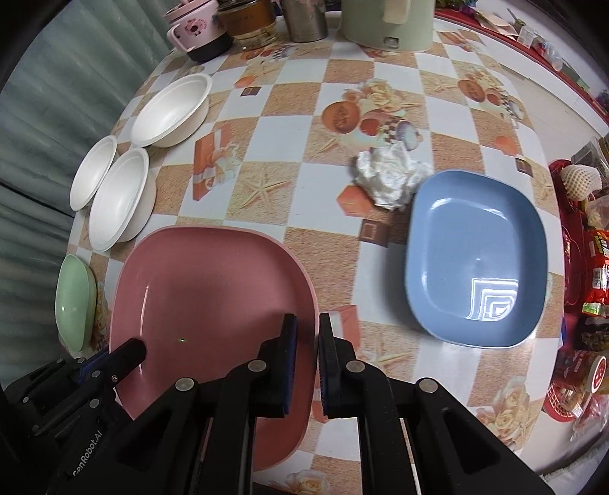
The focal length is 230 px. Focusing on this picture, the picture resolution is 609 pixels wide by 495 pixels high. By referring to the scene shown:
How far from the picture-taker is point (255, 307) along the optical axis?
13.3cm

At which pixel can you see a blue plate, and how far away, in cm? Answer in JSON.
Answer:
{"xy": [475, 259], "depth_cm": 16.2}

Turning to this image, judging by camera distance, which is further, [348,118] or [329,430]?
[348,118]

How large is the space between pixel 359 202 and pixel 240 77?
27.1cm

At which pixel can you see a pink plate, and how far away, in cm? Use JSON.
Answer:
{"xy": [213, 304], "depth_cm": 13.6}

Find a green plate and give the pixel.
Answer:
(74, 300)

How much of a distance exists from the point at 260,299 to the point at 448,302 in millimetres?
143

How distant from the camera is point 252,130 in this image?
9.01 inches

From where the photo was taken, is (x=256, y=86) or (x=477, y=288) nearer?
(x=477, y=288)

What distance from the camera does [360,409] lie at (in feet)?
0.214

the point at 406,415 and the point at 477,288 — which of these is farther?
the point at 477,288

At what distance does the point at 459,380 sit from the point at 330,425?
117 millimetres

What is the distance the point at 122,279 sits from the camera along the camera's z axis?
124mm

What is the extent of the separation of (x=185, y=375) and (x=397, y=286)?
0.170 meters

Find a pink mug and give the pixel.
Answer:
[198, 30]

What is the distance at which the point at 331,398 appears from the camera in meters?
0.068

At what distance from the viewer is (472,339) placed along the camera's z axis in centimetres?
14.0

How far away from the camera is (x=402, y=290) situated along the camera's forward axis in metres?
0.174

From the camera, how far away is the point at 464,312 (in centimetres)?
15.6

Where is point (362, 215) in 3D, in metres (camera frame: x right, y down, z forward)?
(0.047, -0.038, 0.191)

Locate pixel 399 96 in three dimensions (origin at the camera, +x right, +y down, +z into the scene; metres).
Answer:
(0.108, -0.191, 0.209)

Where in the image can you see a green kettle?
(388, 23)
